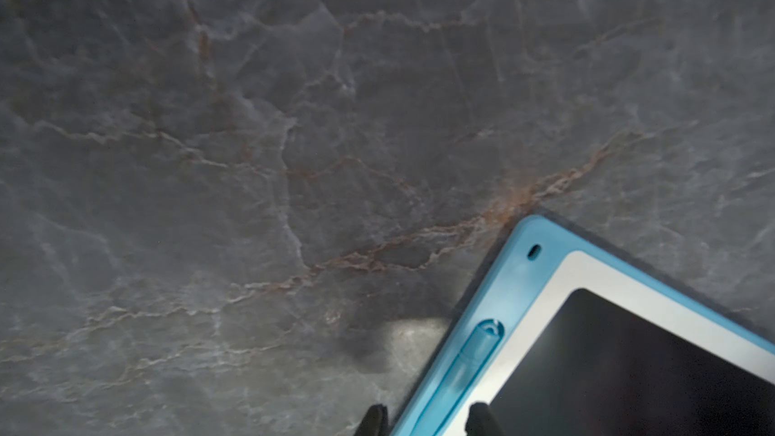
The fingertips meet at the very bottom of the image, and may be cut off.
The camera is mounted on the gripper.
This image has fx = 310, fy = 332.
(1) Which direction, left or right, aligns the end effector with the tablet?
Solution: right
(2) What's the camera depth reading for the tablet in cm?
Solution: 9.6
